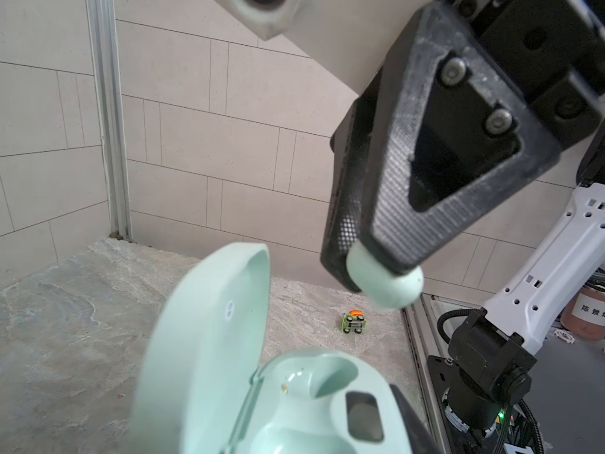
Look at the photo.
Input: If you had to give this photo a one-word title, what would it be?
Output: Robotics
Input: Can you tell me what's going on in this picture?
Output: A black robot gripper holds a small mint-green piece above an open case of the same colour, with a white and black robot arm off to the right.
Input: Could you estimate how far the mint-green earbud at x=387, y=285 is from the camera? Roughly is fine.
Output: ~74 mm
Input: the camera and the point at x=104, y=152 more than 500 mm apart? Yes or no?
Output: yes
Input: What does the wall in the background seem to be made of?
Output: Pale rectangular tiles or panels
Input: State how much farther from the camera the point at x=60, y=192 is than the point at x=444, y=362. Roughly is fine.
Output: ~140 mm
